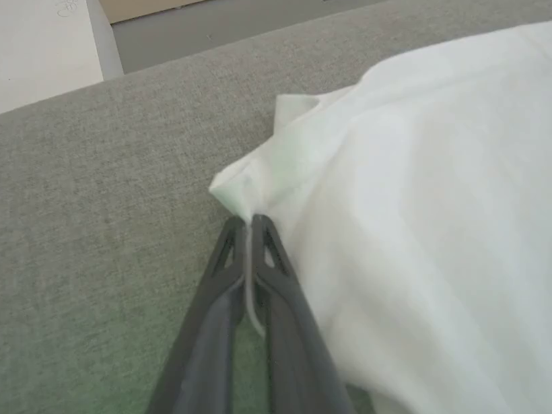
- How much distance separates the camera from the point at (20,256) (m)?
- 0.095m.
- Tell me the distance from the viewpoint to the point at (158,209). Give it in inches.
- 4.1in.
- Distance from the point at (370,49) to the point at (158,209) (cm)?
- 11.4cm.
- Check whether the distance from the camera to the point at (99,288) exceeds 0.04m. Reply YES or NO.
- YES.
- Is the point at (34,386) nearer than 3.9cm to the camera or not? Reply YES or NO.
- NO.
